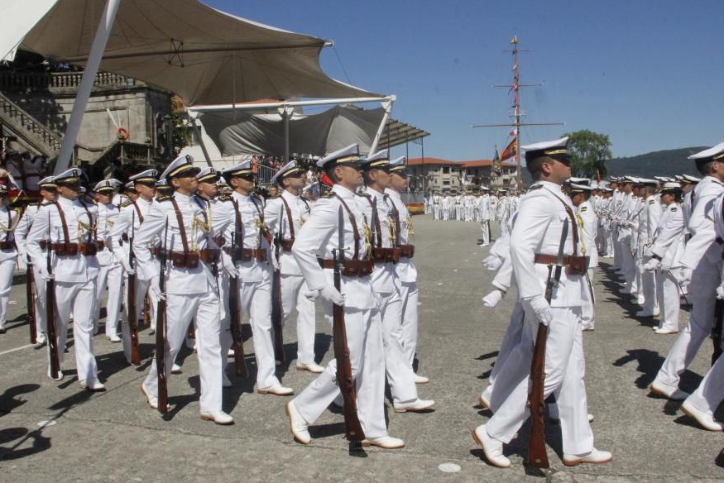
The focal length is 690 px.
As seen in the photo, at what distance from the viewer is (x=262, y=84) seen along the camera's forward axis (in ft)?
58.4

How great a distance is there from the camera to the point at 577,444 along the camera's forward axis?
4.45 meters

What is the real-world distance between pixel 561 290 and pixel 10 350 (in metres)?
7.07

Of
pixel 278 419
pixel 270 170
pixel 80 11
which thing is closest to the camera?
pixel 278 419

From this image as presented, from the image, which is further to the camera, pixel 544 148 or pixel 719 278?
pixel 719 278

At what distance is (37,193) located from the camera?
19.8 meters

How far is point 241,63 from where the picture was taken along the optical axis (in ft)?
55.7

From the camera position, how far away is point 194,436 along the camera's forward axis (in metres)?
5.28

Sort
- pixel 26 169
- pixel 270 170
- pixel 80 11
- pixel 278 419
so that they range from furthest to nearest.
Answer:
pixel 270 170, pixel 26 169, pixel 80 11, pixel 278 419

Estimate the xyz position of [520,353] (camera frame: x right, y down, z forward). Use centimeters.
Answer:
(110, 78, 474)

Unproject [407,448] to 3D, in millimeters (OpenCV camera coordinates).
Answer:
(327, 1491, 4930)

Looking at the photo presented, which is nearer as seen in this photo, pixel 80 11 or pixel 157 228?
pixel 157 228

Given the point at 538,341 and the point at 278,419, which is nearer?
the point at 538,341

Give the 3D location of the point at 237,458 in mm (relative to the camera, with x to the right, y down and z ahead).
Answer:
(-871, 1514, 4784)

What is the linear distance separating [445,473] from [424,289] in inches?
342

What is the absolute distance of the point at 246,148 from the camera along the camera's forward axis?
16.9 metres

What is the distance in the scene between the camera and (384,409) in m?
5.29

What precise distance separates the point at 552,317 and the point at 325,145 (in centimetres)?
1334

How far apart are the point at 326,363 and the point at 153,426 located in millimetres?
2435

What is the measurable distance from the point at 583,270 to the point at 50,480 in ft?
12.2

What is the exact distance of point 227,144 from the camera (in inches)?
663

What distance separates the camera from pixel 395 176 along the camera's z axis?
707 centimetres

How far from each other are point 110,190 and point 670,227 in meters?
7.36
